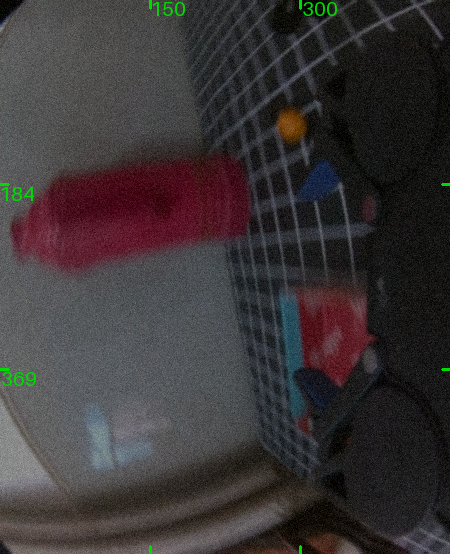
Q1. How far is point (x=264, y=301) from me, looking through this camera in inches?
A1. 15.8 inches

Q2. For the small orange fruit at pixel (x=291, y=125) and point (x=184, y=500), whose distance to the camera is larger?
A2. point (x=184, y=500)

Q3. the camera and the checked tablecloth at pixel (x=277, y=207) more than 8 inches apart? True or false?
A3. true

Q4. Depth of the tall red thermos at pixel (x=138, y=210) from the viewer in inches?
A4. 11.3 inches

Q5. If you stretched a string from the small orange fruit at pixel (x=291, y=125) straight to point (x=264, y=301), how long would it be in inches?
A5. 10.2 inches

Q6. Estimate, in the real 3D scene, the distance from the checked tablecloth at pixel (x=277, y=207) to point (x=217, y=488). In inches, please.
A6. 24.5 inches

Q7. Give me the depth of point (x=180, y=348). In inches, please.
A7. 19.1 inches

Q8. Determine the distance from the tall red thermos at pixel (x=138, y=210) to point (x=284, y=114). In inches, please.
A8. 7.8 inches

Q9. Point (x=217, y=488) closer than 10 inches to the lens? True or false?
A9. false

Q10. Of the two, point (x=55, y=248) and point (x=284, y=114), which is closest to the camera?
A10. point (x=284, y=114)

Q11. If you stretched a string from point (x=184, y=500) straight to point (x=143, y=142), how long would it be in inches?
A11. 31.1 inches

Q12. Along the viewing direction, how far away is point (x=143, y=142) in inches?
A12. 16.7 inches

